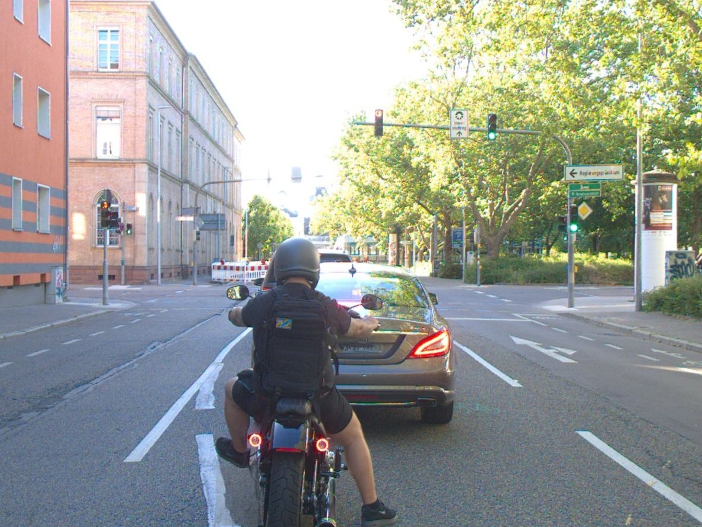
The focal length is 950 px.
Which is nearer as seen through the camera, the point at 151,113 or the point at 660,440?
the point at 660,440

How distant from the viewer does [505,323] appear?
22916 millimetres

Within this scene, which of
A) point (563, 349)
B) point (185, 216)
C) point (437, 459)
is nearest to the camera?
point (437, 459)

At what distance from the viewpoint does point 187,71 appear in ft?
198

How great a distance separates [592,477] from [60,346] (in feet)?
39.1

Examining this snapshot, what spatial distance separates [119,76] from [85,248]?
846 centimetres

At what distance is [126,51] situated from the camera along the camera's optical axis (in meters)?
48.0

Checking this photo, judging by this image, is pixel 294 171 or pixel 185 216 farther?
pixel 185 216

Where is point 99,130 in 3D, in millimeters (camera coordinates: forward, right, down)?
(48362, -12779, -6429)

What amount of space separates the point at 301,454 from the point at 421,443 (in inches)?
140

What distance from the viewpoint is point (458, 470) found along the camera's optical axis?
6.96 metres

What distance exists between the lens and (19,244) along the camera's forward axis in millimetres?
26351

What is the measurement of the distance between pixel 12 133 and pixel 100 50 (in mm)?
23691

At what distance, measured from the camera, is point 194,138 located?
64224 mm

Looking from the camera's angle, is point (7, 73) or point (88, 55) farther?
point (88, 55)

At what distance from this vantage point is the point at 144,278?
47950 mm

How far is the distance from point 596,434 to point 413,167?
61891 millimetres

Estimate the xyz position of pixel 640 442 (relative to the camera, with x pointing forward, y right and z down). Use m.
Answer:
(8.15, 2.46, 1.45)

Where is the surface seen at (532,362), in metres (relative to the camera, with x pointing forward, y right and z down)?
(14.35, 2.72, 1.41)

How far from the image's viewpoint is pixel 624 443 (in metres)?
8.14

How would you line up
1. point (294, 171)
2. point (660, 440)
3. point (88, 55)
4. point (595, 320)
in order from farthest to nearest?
point (294, 171) > point (88, 55) > point (595, 320) > point (660, 440)

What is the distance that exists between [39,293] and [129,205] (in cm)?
1969

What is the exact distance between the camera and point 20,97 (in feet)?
87.2
